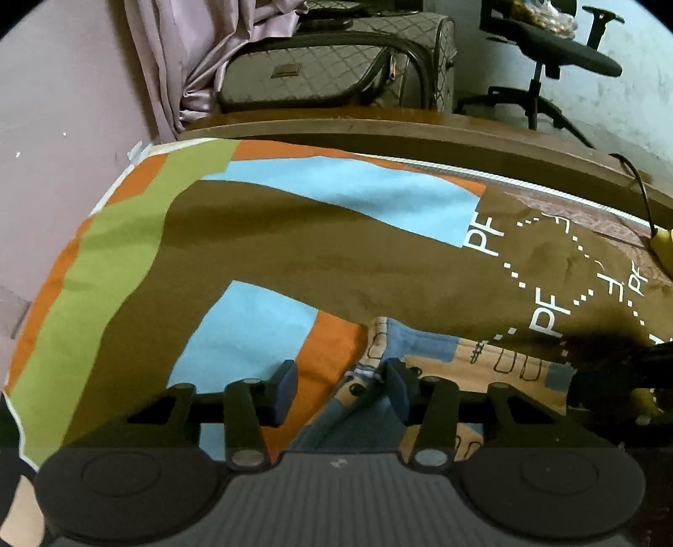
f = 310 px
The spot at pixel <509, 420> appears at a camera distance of 7.1 cm.
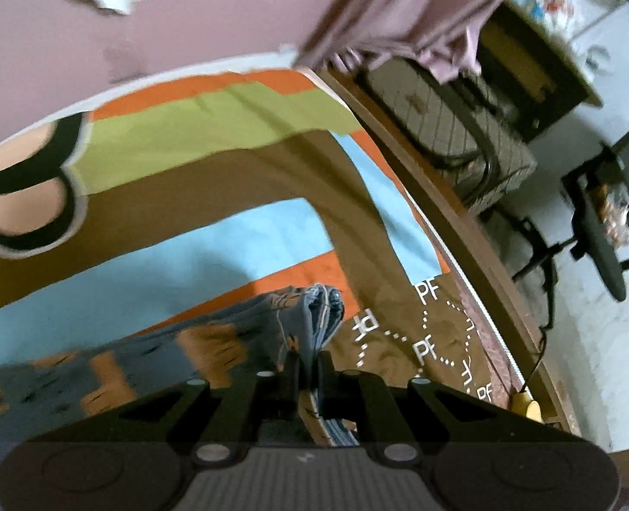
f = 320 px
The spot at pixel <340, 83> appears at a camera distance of 45.0 cm.
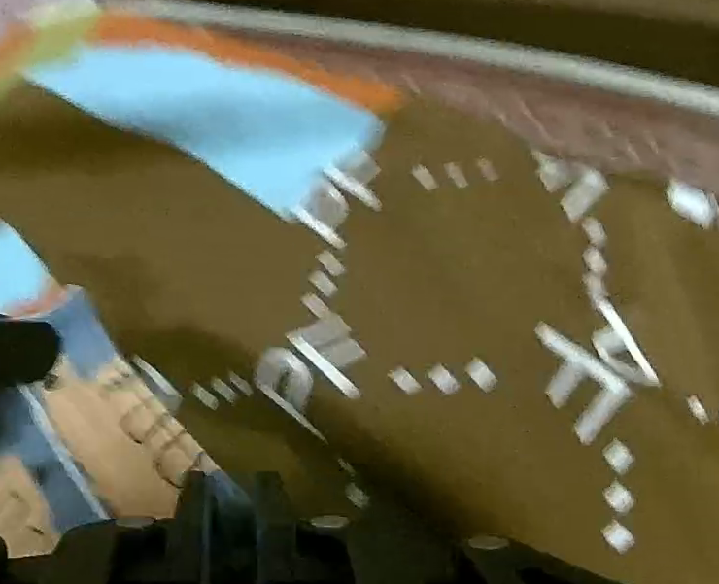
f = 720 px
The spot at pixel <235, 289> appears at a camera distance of 23.0 cm.
